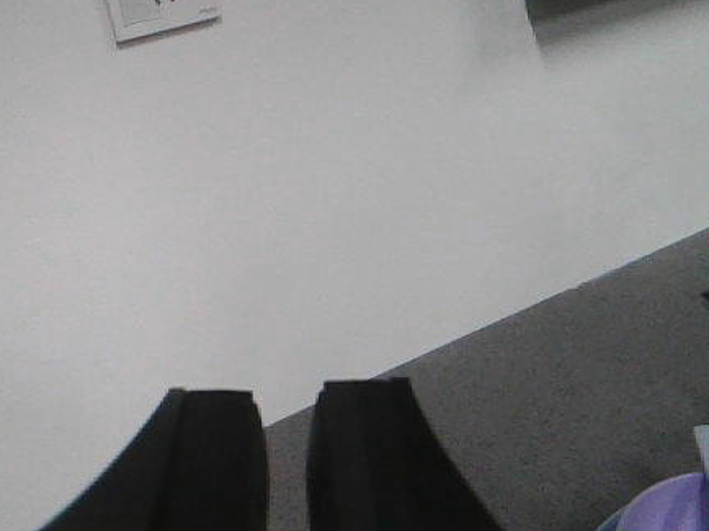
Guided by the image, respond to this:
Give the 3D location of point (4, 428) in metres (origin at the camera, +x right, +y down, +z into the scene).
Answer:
(-0.269, 0.126, 0.610)

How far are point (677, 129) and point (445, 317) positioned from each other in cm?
34.2

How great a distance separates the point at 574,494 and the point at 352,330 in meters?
0.24

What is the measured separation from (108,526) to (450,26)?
0.70 meters

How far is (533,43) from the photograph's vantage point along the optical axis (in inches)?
30.65

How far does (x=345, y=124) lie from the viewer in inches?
27.41

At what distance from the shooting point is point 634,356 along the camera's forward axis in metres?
0.75

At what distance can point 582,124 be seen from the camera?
83.9cm

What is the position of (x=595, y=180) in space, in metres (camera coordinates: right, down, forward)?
(0.250, -0.089, 0.868)

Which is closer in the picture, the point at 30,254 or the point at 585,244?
the point at 30,254

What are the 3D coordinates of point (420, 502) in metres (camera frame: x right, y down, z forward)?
(0.007, 0.025, 0.086)

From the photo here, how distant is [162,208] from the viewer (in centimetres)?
63.0

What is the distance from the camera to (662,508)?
51.7 centimetres

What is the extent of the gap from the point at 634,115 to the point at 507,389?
0.34m

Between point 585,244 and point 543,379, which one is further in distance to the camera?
point 585,244

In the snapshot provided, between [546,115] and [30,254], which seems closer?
[30,254]

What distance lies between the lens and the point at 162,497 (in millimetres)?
84

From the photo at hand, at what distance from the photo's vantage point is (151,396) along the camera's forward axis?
0.67 metres

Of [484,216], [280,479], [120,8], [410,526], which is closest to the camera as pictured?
[410,526]

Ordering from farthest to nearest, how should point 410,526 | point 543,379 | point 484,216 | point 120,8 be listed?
1. point 484,216
2. point 543,379
3. point 120,8
4. point 410,526

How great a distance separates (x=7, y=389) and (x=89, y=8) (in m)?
0.29

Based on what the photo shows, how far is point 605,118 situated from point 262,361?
434 mm

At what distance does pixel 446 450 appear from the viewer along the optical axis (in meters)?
0.67
